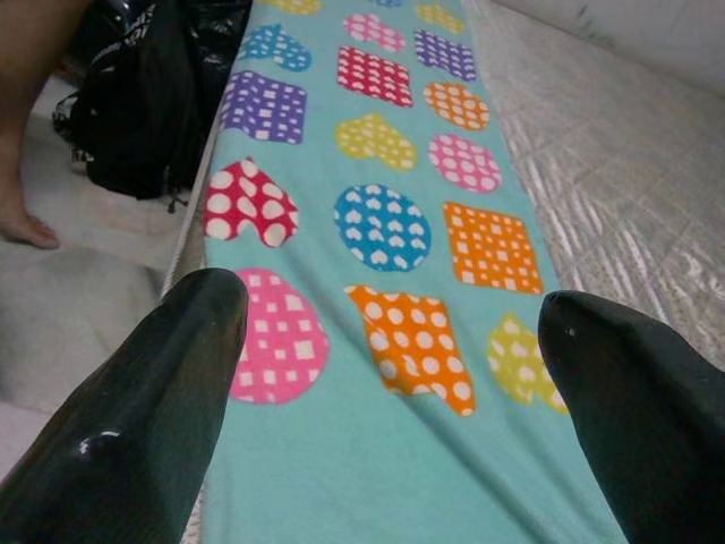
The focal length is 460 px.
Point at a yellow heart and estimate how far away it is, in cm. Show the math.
Location: (366, 136)
Edges: (336, 128), (415, 149)
Size in the image = √((415 − 336)² + (149 − 128)²) = 82 px
Real size ≈ 12.3 cm
Depth = focal length × real size ÷ size in the image = 460 × 12.3 ÷ 82 = 69.0 cm
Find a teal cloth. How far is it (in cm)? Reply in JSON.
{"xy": [356, 461], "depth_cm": 38.4}
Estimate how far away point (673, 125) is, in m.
1.15
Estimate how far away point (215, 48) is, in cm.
81.8
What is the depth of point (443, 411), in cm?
42.5
